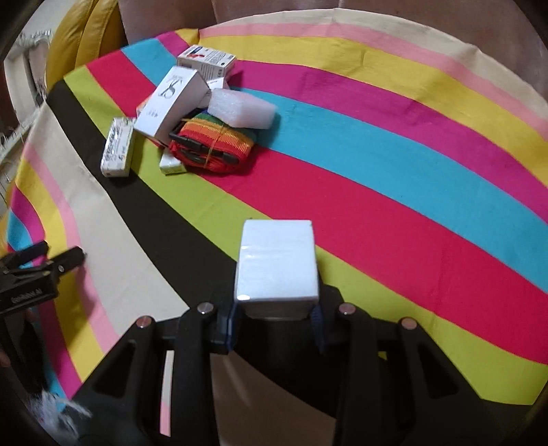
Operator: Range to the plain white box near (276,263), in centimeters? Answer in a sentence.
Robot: From where the picture was taken, the plain white box near (276,263) is about 9.7 cm away.
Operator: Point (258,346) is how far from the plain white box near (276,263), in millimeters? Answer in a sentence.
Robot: From the plain white box near (276,263) to point (258,346) it is 67 mm.
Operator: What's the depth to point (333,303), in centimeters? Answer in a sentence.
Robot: From the viewpoint of this photo, point (333,303) is 8.8 cm away.
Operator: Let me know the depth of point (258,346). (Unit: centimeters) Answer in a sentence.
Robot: Point (258,346) sits 12.0 cm from the camera.
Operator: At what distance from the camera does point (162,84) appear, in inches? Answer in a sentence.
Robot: Point (162,84) is at a depth of 7.0 in.
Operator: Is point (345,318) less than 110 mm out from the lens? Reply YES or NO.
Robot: YES
